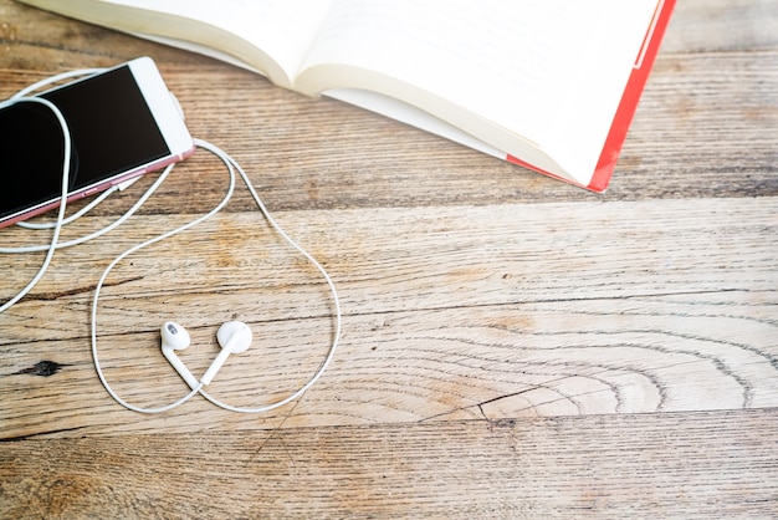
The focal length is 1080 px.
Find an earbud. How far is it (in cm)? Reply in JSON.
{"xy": [177, 343], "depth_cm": 57.8}
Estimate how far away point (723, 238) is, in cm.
61.5
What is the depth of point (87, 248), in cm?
60.3
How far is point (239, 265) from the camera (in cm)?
60.3
